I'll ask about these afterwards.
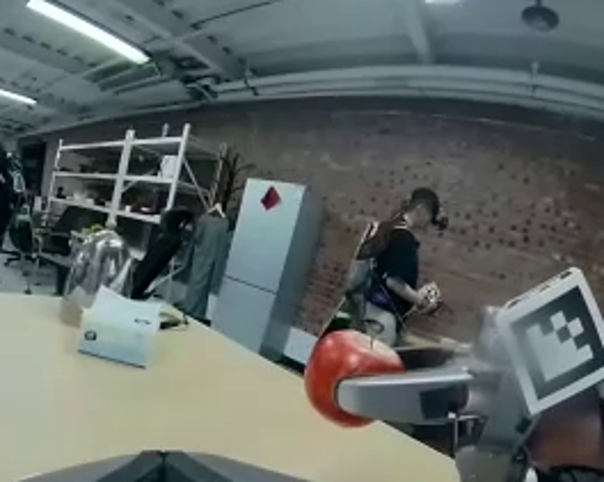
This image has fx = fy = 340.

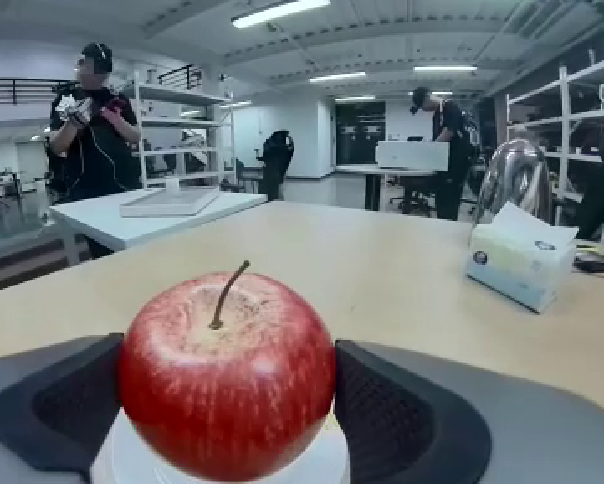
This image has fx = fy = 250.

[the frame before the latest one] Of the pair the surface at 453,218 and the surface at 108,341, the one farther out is the surface at 453,218.
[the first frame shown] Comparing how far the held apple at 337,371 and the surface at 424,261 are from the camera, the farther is the surface at 424,261.
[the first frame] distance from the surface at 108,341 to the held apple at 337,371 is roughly 0.42 metres
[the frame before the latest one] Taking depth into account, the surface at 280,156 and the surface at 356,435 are 3.24 metres apart.
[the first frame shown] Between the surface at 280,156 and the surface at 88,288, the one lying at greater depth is the surface at 280,156.
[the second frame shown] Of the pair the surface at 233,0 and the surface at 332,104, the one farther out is the surface at 332,104.
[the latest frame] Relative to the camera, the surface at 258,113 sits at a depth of 5.46 metres.
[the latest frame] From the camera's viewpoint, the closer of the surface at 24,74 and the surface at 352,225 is the surface at 352,225.
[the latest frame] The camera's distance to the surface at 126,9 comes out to 1.79 metres.
